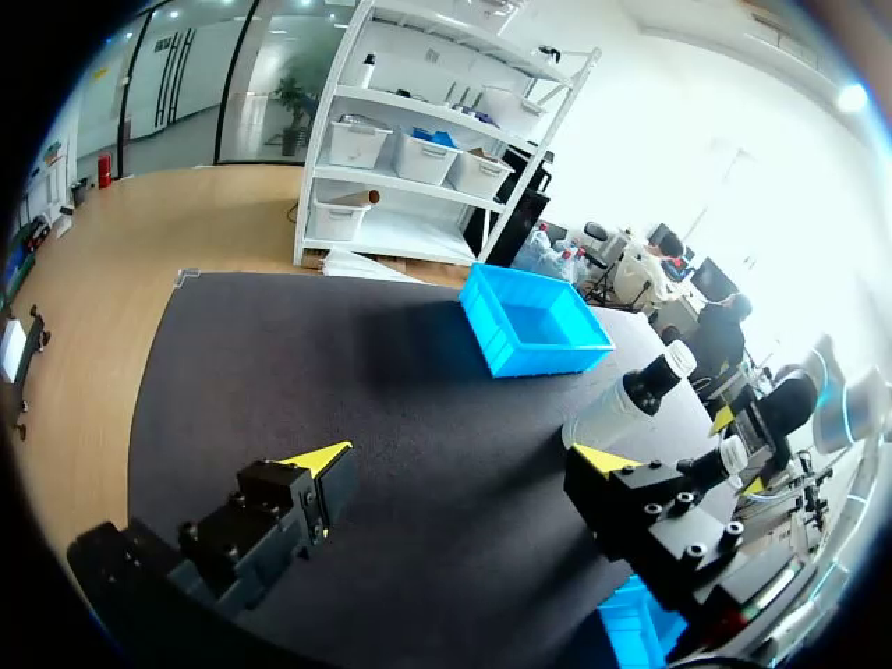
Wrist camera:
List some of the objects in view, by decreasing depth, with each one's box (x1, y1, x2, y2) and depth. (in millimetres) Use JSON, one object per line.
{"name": "clear plastic bottle", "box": [512, 223, 551, 272], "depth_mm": 1904}
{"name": "white metal shelf", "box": [304, 208, 475, 266], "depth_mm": 1592}
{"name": "white plastic storage bin", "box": [449, 152, 514, 199], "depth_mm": 1334}
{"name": "white plastic storage bin", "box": [307, 197, 371, 241], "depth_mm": 1312}
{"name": "cardboard tube", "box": [328, 190, 380, 206], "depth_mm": 1259}
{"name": "white metal shelf", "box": [314, 156, 505, 213], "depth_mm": 1188}
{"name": "white plastic storage bin", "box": [393, 132, 461, 185], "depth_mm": 1188}
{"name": "white plastic storage bin", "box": [477, 86, 546, 138], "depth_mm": 1148}
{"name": "white plastic storage bin", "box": [329, 116, 393, 169], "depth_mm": 1048}
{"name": "white metal shelf", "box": [336, 85, 537, 153], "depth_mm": 938}
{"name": "blue plastic bin", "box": [460, 263, 615, 378], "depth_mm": 512}
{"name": "clear plastic bottle", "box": [562, 340, 697, 449], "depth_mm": 287}

